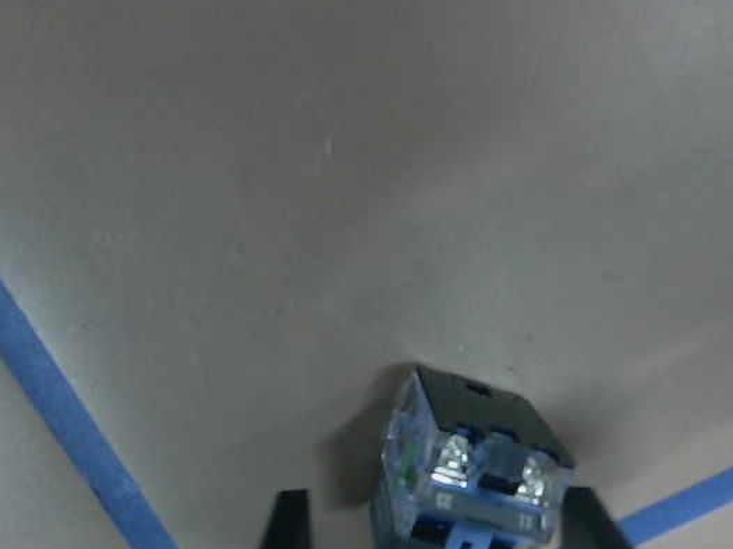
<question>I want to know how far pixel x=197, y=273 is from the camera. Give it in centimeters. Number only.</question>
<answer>15</answer>
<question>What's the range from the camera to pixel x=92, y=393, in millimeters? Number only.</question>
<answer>152</answer>
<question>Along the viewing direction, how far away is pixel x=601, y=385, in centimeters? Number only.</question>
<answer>16</answer>
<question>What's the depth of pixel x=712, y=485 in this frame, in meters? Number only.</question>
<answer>0.17</answer>
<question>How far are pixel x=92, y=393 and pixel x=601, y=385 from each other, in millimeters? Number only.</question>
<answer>122</answer>
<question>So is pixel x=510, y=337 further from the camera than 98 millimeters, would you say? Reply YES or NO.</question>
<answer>YES</answer>
